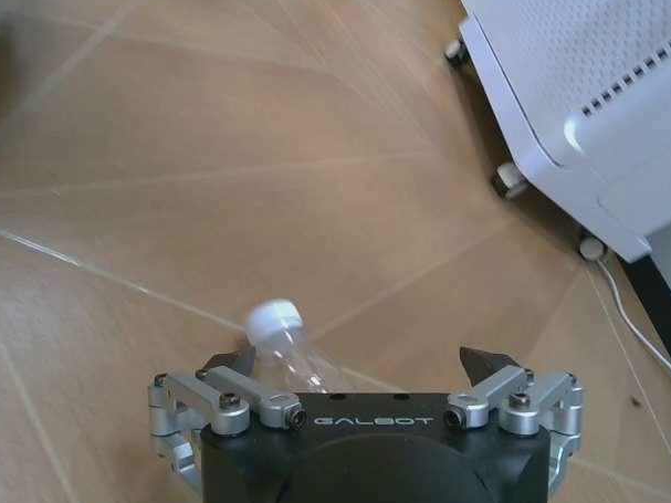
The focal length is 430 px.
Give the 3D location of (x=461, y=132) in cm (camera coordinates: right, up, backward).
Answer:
(22.3, 21.2, -76.7)

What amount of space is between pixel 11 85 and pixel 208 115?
5.32 inches

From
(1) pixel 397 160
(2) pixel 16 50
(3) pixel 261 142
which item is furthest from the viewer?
(1) pixel 397 160

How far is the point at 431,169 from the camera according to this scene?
0.591 metres

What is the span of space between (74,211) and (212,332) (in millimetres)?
103

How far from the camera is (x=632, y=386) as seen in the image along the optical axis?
2.032ft

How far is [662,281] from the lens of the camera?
0.894 meters

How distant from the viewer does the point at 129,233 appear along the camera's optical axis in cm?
25.6

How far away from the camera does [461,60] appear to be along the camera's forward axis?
99.6 cm

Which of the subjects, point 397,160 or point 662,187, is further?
point 662,187

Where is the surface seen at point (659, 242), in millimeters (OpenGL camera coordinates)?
(716, 20, -941)

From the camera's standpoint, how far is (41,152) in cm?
24.9

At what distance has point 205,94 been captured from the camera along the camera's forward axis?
371 millimetres

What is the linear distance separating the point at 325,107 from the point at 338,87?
6.7 cm

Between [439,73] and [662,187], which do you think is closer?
[662,187]

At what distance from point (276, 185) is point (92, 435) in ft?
0.758

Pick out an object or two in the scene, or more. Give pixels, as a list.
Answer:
- clear bottle (279, 334)

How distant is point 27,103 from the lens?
0.260 m
